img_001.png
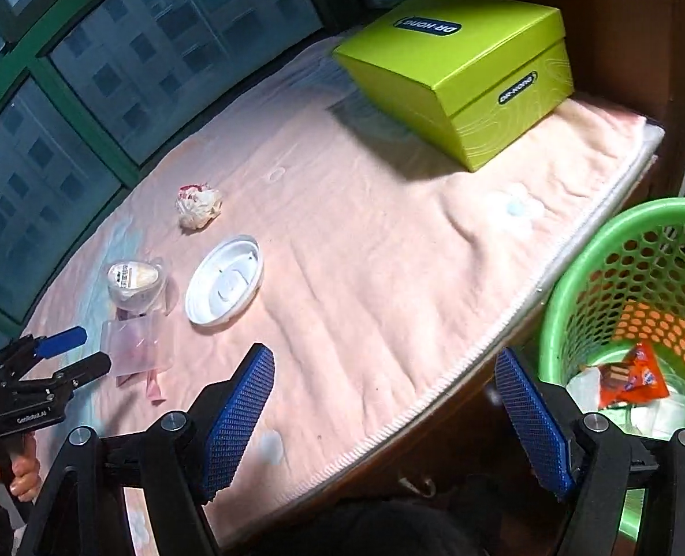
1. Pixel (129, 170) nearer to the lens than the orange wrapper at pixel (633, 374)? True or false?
false
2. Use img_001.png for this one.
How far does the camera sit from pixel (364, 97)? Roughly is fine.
I'd estimate 420mm.
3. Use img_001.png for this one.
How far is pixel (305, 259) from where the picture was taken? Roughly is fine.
Around 296mm.
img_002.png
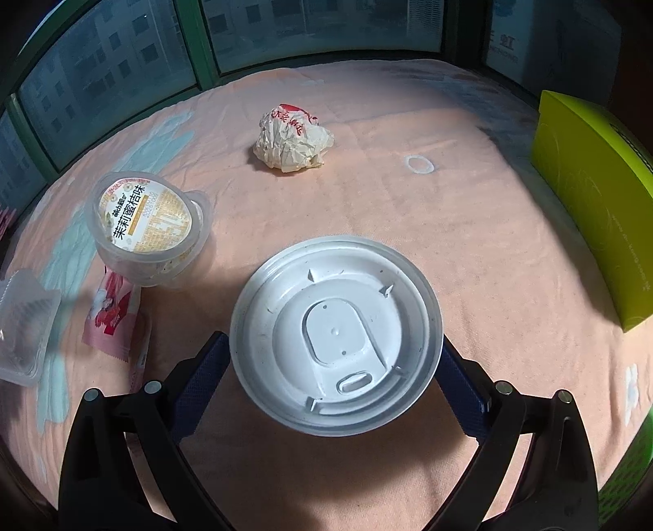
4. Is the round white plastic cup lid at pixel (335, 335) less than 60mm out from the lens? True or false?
false
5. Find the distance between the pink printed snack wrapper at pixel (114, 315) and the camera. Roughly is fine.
Depth: 114mm.
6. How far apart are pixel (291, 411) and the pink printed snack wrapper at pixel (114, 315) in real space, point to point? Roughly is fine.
Roughly 125mm in a straight line.
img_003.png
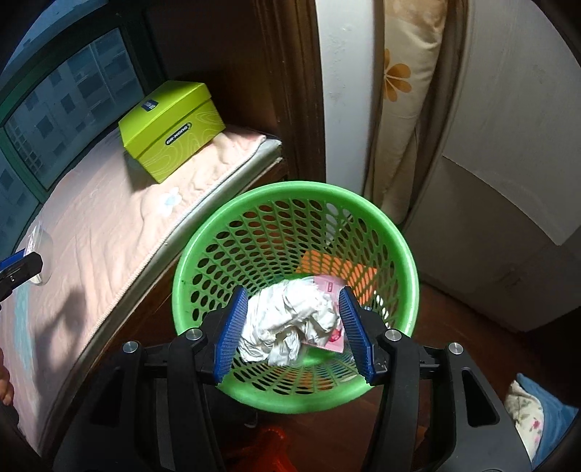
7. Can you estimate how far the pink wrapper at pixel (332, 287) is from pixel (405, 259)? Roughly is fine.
My estimate is 171mm.
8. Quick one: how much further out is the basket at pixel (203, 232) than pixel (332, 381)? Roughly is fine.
About 66mm.
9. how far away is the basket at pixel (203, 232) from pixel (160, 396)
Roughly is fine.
About 294mm, straight-line.
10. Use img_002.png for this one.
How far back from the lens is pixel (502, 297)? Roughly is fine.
119mm.
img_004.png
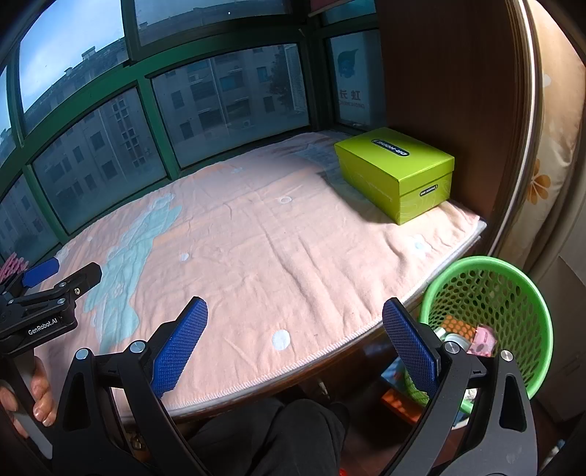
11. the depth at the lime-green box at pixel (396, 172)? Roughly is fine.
305mm or so.
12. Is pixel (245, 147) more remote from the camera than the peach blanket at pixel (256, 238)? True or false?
true
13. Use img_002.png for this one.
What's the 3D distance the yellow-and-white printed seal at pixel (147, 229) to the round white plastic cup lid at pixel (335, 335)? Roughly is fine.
Straight line: 110mm.
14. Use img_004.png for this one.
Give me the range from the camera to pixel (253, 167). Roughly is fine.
About 645mm from the camera.
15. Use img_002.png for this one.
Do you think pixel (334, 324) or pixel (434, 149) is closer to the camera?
Pretty sure it's pixel (334, 324).
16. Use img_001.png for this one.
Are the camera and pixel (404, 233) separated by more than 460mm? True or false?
false
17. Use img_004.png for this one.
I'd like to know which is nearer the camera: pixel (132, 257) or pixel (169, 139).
Pixel (132, 257) sits closer.
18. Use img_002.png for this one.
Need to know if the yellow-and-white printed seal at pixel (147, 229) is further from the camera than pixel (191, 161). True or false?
false
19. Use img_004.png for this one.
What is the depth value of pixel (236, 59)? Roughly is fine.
Roughly 598mm.
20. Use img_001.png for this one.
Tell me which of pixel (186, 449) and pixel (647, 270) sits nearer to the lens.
Pixel (186, 449) is closer.
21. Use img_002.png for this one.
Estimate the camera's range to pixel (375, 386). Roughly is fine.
Depth: 101mm.
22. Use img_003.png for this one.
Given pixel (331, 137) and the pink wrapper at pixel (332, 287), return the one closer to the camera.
The nearer one is the pink wrapper at pixel (332, 287).
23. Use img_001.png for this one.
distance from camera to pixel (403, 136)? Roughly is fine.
332mm or so.
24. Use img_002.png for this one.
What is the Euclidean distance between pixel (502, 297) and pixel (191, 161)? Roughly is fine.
About 303mm, straight-line.
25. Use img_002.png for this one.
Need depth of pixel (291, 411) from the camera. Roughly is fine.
Estimated at 91mm.
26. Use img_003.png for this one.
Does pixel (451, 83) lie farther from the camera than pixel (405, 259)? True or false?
true
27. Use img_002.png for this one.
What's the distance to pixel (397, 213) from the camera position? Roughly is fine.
I'd estimate 160mm.
